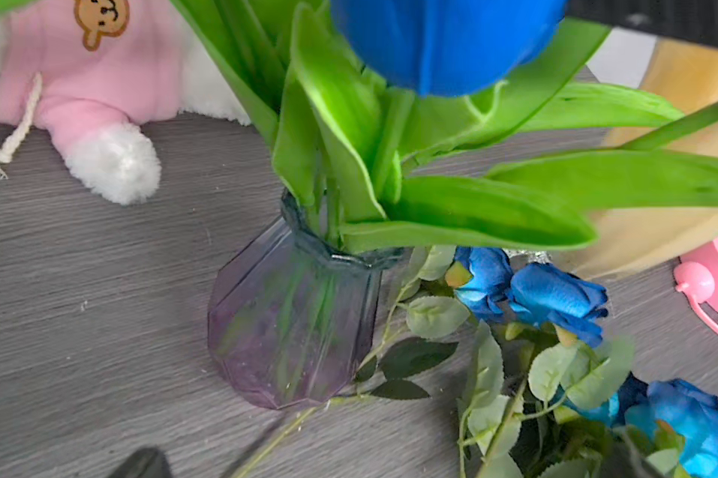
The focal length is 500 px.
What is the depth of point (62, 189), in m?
0.322
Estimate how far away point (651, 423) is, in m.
0.292
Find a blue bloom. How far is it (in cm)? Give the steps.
Location: (553, 297)
Opposite edges: (511, 284), (604, 317)
Size in pixels = √((604 − 511)² + (317 − 284)²) = 99 px
Real size ≈ 6.1 cm
Depth = focal length × real size / size in pixels = 500 × 6.1 / 99 = 30.8 cm
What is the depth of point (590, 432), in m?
0.314
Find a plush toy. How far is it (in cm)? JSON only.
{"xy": [93, 64], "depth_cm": 30.7}
